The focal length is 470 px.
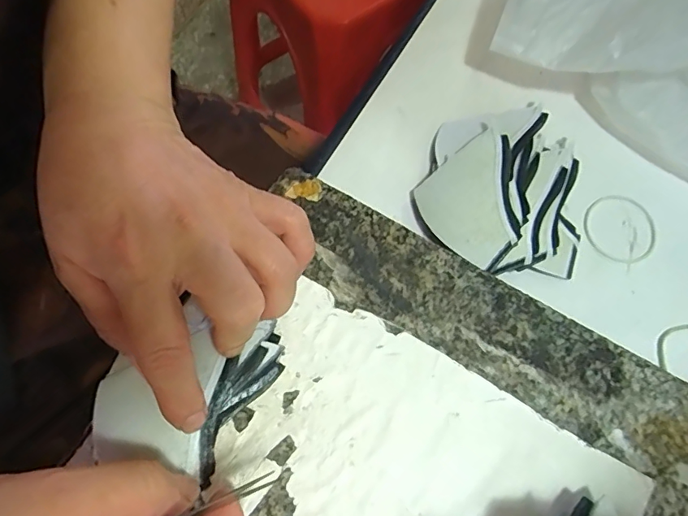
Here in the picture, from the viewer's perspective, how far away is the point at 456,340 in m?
0.249

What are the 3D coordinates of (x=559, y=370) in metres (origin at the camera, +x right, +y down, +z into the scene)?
(0.113, 0.059, 0.244)

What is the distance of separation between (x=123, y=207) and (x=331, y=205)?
0.118 metres

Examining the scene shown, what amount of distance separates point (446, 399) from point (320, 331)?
0.074 meters

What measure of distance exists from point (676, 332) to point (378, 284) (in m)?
0.187

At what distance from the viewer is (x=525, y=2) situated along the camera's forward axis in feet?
1.039

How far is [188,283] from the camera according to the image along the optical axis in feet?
0.637

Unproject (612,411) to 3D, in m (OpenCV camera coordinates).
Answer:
(0.137, 0.078, 0.235)

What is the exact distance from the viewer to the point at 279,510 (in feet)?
0.713

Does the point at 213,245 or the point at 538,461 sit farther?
the point at 538,461

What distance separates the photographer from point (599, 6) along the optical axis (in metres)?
0.301

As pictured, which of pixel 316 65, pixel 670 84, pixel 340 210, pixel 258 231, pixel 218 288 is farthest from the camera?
pixel 316 65

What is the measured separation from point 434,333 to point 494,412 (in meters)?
0.049

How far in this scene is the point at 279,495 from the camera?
0.220 metres

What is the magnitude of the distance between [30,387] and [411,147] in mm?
321

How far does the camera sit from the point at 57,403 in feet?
1.138

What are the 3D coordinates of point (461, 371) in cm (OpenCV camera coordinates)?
(6.1, 5.9, 24.2)

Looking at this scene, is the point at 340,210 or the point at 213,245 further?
the point at 340,210

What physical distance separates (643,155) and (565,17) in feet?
0.355

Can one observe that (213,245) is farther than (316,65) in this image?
No

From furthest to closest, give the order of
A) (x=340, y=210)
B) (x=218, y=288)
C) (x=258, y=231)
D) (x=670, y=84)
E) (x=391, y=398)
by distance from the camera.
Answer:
(x=670, y=84)
(x=340, y=210)
(x=391, y=398)
(x=258, y=231)
(x=218, y=288)

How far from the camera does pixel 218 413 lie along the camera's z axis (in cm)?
22.7

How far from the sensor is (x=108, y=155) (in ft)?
0.666
